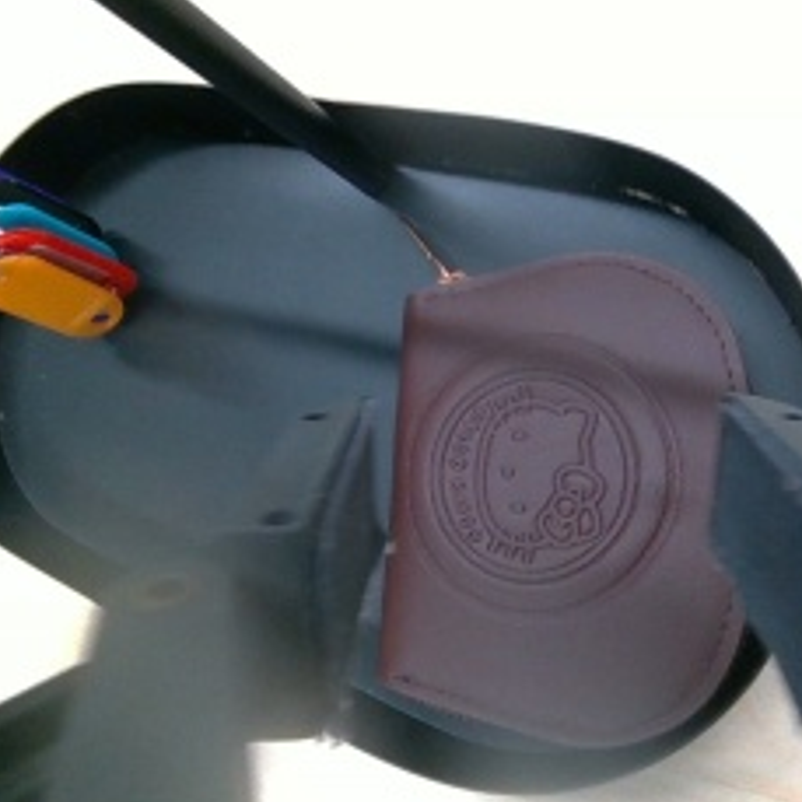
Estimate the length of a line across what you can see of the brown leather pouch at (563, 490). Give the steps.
True span ~ 10.7 cm
Opposite edges: (560, 744), (567, 260)
Apparent span = sqrt((567 - 560)**2 + (744 - 260)**2) = 484 px
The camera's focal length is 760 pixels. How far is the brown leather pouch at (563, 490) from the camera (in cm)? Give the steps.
Depth = focal length * true span / apparent span = 760 * 10.7 / 484 = 16.8 cm
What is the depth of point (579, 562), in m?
0.164
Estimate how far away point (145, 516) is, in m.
0.248
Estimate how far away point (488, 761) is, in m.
0.184
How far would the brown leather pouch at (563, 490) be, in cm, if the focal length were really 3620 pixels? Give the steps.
Depth = focal length * true span / apparent span = 3620 * 10.7 / 484 = 80.0 cm
